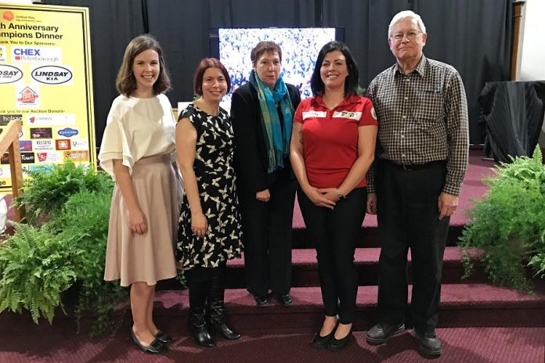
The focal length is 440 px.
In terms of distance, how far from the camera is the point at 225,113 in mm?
2184

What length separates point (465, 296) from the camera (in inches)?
103

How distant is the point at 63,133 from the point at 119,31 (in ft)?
5.62

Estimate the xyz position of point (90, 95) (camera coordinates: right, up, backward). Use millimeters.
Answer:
(-1929, 917, -4695)

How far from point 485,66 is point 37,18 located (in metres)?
5.58

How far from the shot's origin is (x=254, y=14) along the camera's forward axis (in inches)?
226

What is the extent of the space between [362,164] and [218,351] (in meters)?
1.20

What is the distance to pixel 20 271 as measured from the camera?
234 centimetres

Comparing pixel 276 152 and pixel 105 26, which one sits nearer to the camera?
pixel 276 152

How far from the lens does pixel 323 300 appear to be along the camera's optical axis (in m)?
2.41

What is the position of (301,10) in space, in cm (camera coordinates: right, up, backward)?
(38, 223, -579)

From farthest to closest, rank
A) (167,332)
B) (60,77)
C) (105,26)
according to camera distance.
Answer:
(105,26) → (60,77) → (167,332)

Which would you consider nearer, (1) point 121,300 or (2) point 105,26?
(1) point 121,300

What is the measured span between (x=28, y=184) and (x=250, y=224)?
175cm

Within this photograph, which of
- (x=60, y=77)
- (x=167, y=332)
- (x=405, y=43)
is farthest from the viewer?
(x=60, y=77)

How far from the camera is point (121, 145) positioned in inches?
80.0

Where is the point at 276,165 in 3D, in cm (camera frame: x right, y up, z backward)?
(2, 8, -223)

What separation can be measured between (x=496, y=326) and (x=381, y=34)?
445 cm

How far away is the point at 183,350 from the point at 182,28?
14.8 ft

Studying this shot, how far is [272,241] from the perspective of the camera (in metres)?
2.38

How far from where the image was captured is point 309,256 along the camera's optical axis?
2906 millimetres

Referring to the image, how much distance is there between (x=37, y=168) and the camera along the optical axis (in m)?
3.15

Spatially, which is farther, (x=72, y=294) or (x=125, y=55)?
(x=72, y=294)
